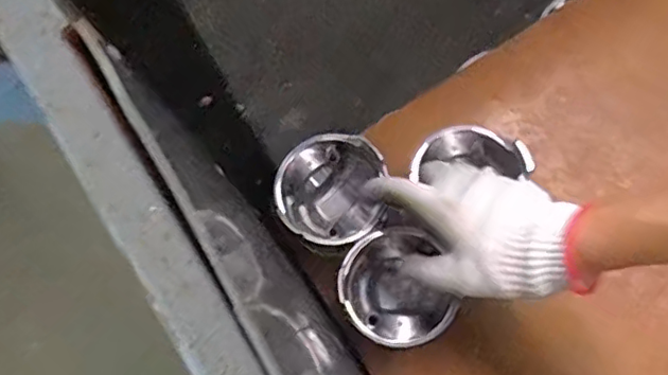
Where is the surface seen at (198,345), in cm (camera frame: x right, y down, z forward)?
(-4.0, 4.7, 19.3)

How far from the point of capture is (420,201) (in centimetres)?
45.2

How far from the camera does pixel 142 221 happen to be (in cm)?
20.3

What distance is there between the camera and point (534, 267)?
402 mm

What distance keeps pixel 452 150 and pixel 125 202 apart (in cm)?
34.7

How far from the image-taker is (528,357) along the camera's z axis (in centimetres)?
54.2

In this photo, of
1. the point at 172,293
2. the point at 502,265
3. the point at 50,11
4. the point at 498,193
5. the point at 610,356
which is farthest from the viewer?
the point at 610,356

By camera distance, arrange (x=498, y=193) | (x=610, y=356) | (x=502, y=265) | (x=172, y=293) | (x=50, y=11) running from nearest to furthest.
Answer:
(x=172, y=293) → (x=50, y=11) → (x=502, y=265) → (x=498, y=193) → (x=610, y=356)

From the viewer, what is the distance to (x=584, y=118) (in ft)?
1.932

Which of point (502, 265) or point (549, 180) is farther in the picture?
point (549, 180)

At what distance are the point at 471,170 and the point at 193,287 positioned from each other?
1.033 feet

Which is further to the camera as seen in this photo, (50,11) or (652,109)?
(652,109)

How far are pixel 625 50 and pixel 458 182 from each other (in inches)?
9.84

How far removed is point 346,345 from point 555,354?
0.174 metres

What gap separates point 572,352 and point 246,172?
322mm

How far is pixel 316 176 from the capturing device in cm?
54.4

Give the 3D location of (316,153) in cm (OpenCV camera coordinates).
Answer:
(-1.4, -2.8, 53.2)

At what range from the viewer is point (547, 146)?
58.5 centimetres

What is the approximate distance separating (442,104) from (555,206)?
0.612 feet

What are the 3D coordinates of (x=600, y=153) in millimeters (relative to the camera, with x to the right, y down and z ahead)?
(238, -31, 582)

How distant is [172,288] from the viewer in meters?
0.197

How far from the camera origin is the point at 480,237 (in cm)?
42.5

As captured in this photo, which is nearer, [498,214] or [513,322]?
[498,214]
